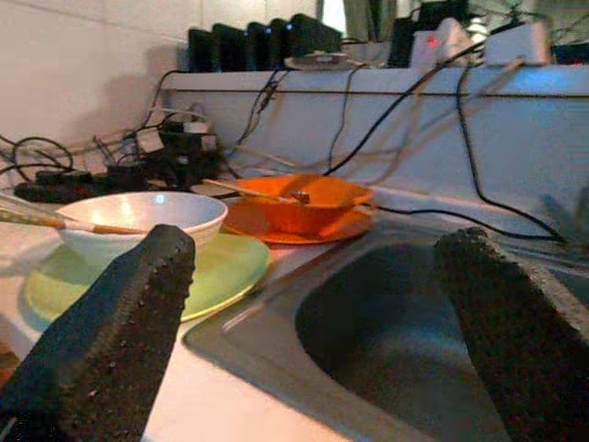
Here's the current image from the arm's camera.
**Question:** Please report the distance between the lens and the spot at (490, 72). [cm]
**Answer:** 47.2

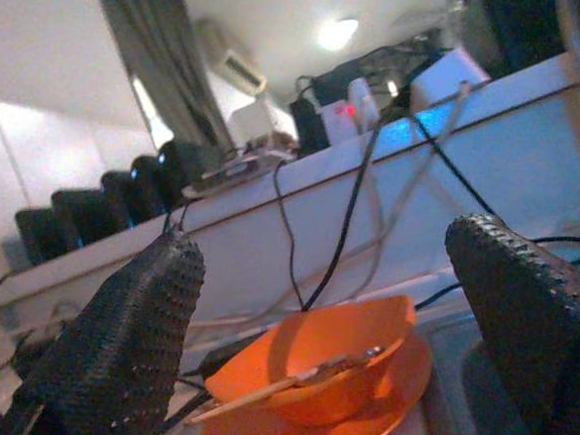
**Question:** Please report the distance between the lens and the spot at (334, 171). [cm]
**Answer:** 48.5

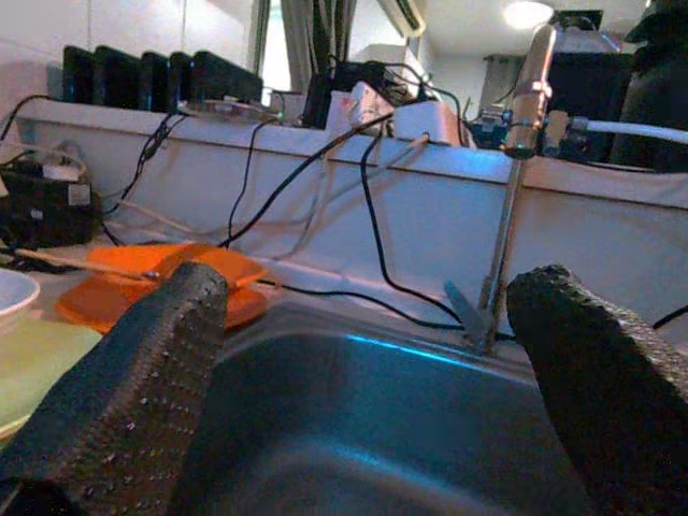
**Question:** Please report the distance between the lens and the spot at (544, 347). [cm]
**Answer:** 8.6

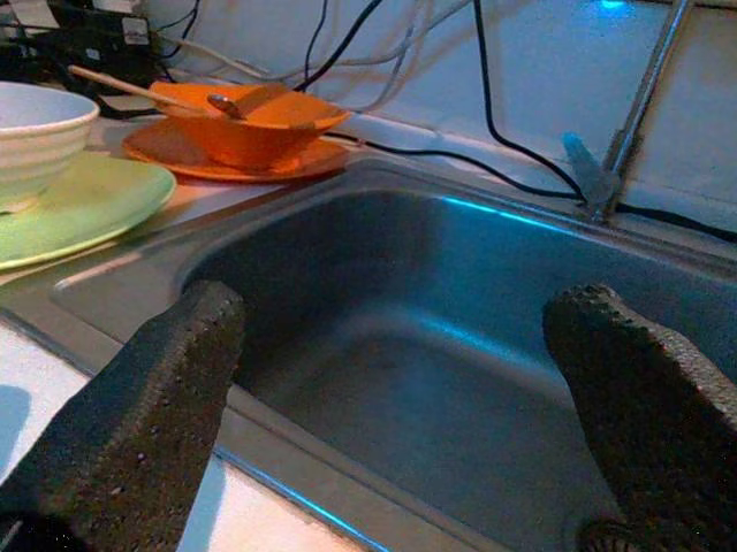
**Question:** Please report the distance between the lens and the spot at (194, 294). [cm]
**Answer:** 8.8

